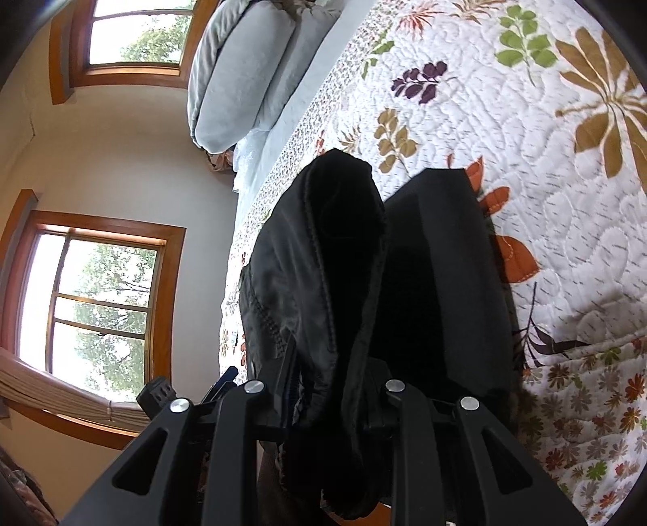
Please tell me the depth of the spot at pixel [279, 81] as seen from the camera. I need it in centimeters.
About 63.4cm
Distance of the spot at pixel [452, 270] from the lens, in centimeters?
About 11.5cm
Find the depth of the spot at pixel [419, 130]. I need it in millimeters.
About 180mm
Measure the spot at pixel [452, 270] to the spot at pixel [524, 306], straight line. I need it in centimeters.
About 4.8cm
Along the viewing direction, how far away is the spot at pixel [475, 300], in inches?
About 4.1in
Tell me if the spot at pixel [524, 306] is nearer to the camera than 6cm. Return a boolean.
False
